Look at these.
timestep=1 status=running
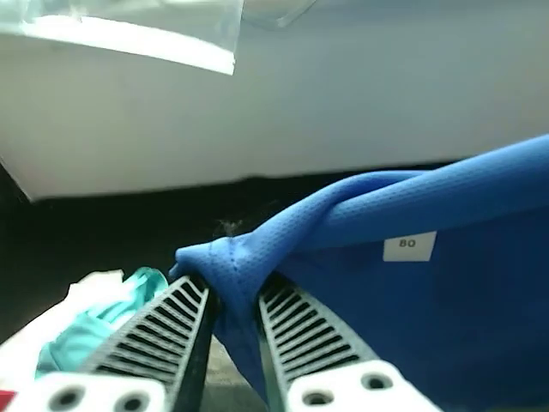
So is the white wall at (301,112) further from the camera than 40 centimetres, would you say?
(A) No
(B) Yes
(B)

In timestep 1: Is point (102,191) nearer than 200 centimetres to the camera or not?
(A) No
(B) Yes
(B)

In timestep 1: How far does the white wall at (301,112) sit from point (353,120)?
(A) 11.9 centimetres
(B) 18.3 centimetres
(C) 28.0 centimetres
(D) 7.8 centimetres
(D)

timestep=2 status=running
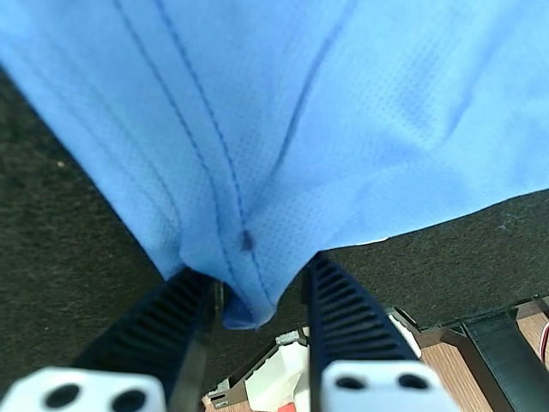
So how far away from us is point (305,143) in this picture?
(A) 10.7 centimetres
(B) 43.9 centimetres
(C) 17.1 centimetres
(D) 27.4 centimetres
(A)

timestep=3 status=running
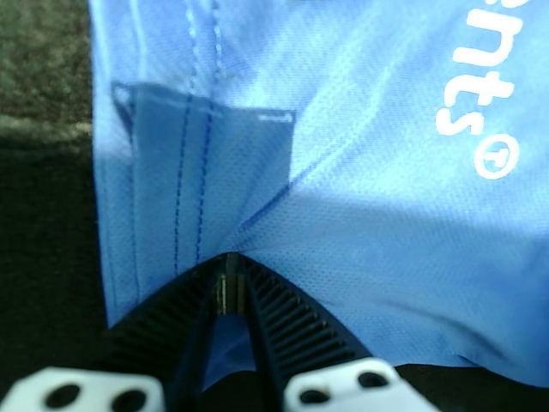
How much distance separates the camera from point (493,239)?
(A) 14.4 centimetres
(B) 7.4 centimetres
(A)

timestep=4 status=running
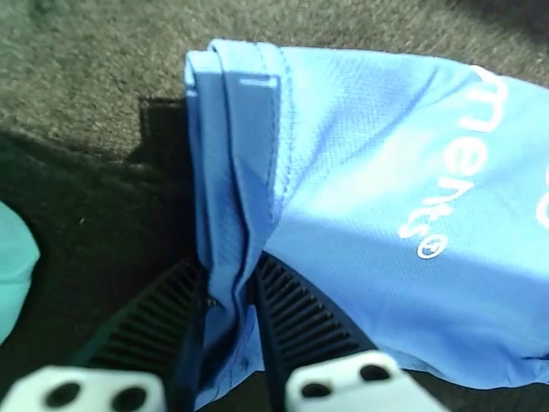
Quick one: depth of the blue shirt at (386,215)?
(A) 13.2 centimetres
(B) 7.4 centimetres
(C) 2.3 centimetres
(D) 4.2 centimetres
(A)

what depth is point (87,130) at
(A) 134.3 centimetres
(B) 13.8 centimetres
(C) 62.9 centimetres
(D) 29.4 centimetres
(B)

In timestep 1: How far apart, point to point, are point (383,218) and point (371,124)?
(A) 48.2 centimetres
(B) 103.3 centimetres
(A)

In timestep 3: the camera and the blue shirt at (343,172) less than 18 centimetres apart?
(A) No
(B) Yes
(B)

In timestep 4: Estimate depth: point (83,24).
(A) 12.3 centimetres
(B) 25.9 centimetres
(A)

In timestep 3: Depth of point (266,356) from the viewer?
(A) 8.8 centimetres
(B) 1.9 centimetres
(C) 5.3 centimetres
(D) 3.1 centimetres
(A)

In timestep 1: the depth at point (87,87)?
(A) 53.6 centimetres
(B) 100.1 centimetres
(A)

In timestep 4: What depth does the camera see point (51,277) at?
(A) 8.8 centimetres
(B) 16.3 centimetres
(B)

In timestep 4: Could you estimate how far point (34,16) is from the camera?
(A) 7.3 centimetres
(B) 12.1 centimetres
(B)

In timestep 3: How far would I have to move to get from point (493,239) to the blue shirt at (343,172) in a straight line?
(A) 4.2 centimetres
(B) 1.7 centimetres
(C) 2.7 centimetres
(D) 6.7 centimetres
(D)

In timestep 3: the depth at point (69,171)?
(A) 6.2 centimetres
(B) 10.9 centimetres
(B)

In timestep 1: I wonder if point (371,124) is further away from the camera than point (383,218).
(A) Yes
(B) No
(A)

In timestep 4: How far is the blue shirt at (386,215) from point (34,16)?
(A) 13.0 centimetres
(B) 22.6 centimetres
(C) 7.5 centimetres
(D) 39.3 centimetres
(A)

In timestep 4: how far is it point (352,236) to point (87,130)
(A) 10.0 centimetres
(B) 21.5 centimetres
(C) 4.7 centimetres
(A)

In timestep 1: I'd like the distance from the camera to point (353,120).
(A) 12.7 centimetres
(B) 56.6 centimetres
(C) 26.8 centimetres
(B)

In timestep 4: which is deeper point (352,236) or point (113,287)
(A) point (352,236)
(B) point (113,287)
(B)

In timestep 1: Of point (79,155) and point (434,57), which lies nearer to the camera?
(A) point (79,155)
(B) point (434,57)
(B)

